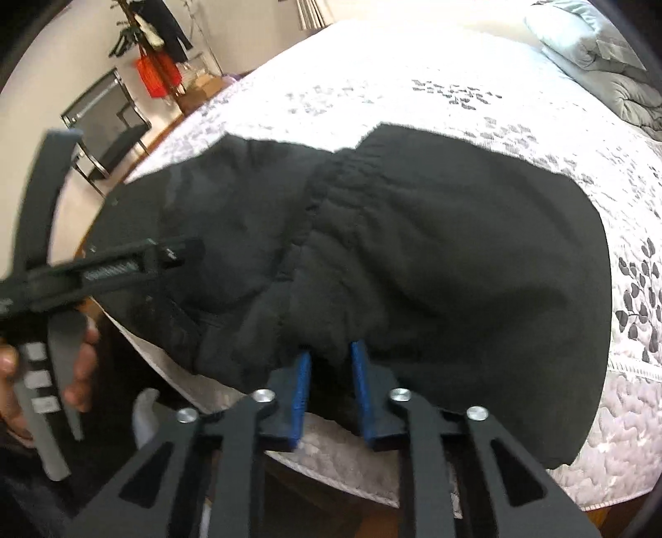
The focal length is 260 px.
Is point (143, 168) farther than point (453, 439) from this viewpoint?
Yes

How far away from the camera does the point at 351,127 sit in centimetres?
30.4

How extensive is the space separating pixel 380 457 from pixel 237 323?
14.0 cm

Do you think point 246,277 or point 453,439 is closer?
point 453,439

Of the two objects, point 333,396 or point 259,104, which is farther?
point 259,104

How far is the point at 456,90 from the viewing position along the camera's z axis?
0.333 metres

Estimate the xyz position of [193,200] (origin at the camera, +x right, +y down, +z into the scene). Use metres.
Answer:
(-0.153, -0.093, 0.245)

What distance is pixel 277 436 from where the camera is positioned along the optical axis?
0.064m

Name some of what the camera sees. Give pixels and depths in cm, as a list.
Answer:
- pants (435, 248): 13.2 cm

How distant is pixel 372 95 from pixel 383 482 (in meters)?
0.519

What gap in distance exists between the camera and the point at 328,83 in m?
0.424

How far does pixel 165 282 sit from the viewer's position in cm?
20.2

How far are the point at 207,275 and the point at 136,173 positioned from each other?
54.3cm

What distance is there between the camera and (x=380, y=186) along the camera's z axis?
6.35 inches

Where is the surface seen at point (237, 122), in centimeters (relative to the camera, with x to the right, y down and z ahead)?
(-18.4, -31.8, 40.8)

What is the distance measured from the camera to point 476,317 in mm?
119

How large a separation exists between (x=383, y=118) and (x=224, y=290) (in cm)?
31.1

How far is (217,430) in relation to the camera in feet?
0.207
